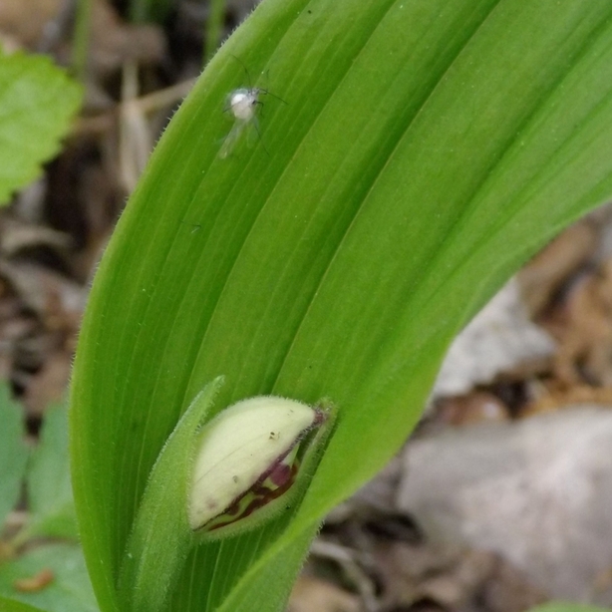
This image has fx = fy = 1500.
| the point at (201, 357) depth estimate | 18 cm |
| measured distance the flower bud seen at (247, 459) to the point at (289, 12) | 5 cm |
| the flower bud seen at (247, 459) depth estimate | 17 cm |
| the white fly on leaf depth from viewpoint | 17 cm |
| the point at (488, 132) distance to camera | 17 cm |
| camera depth of the point at (289, 12) | 17 cm |
| the point at (121, 482) distance to camera | 18 cm |
